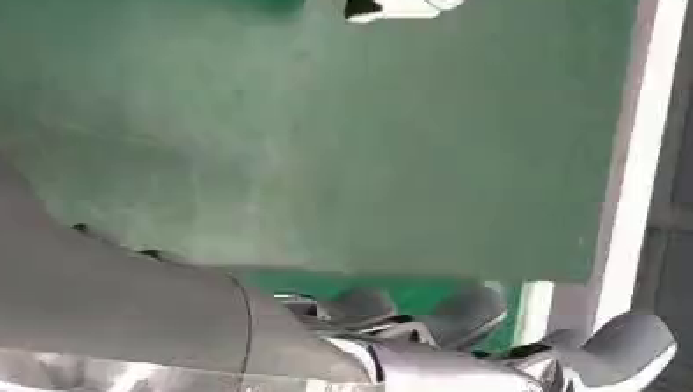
**ok so the spot at x=375, y=125 and the spot at x=176, y=30, which one is further away from the camera in this shot**
the spot at x=375, y=125

**How far from the spot at x=322, y=23 is the spot at x=435, y=159 in cm?**
12.9 cm

**Work out which of the spot at x=171, y=130 and the spot at x=644, y=197 is closer to the camera.**
the spot at x=171, y=130

**closest to cam between the spot at x=160, y=188 and the spot at x=322, y=23?**
the spot at x=160, y=188

**Length of the straight line joining the spot at x=160, y=188 and the spot at x=176, y=30 in cm?**
6.3 cm

**Depth of the spot at x=435, y=159 from the viewer in cm?**
46.3 cm

**Compute the norm of the vector from the spot at x=644, y=197 to the spot at x=171, y=130. (in cm)**
244.6 cm

